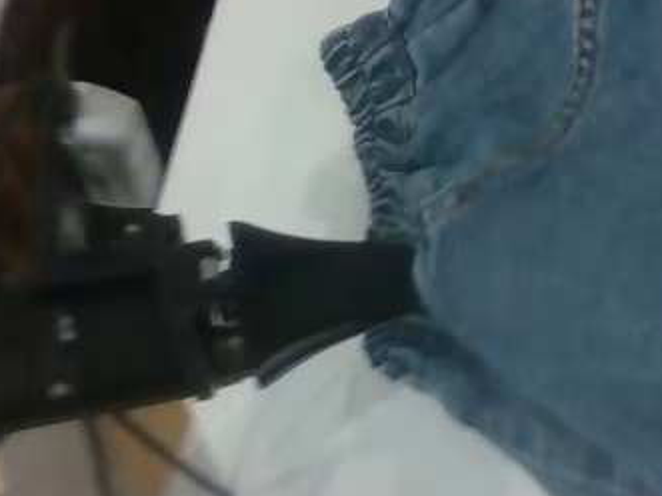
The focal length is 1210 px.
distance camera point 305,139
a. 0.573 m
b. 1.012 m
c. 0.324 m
a
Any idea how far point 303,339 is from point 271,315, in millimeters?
13 mm.
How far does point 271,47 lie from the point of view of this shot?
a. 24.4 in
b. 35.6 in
a
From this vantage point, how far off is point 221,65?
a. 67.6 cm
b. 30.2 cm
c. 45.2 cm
a
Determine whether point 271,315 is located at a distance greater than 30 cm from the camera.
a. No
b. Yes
b
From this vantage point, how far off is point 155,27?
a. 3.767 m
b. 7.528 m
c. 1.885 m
c
